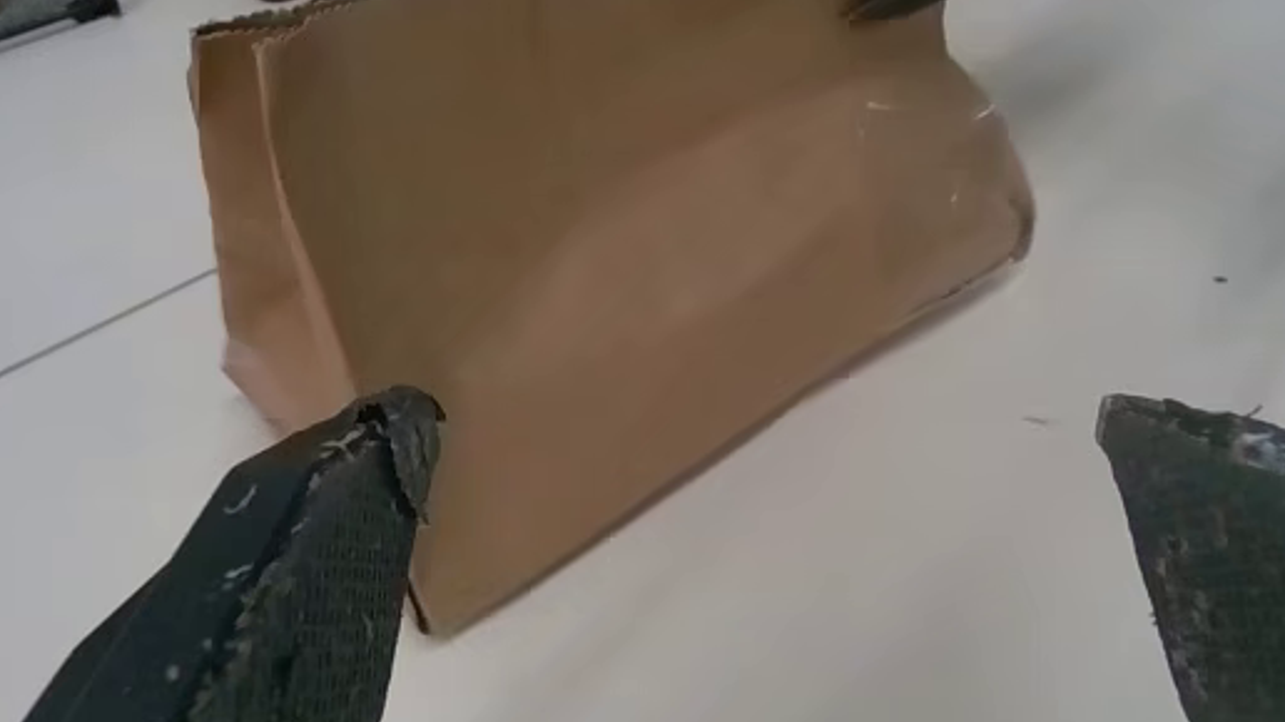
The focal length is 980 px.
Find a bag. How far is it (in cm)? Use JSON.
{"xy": [603, 190], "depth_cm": 22.2}
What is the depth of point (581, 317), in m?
0.224
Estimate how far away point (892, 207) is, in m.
0.272
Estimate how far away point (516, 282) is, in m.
0.212
